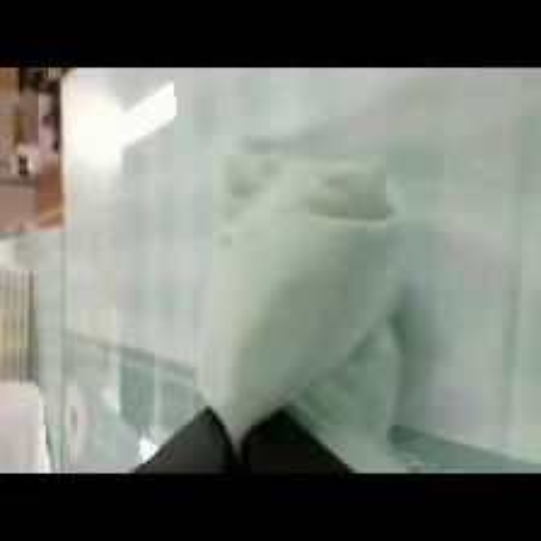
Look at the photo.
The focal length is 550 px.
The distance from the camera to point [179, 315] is 51.5 cm.
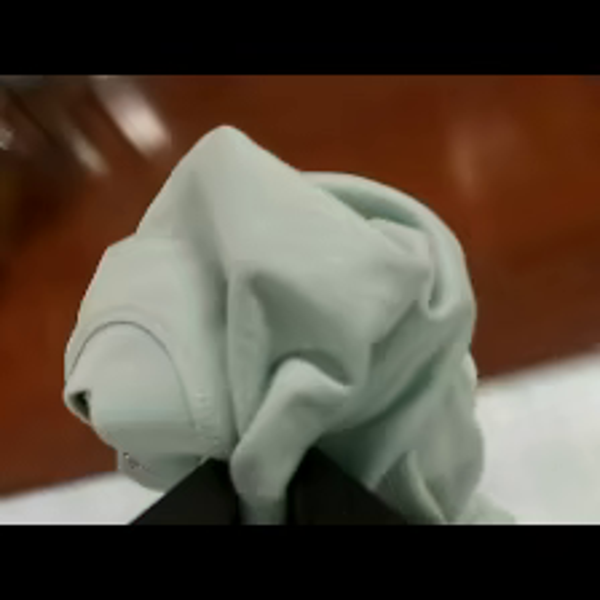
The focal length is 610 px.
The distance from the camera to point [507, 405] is 53.4 cm.
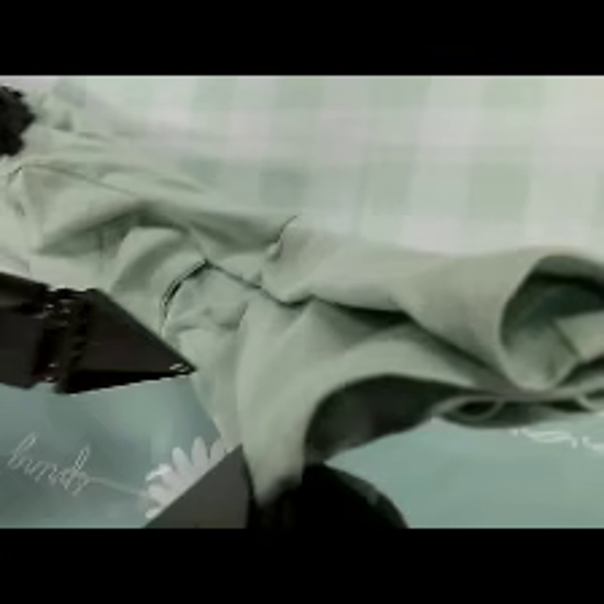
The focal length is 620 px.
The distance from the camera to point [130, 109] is 54.6 cm.
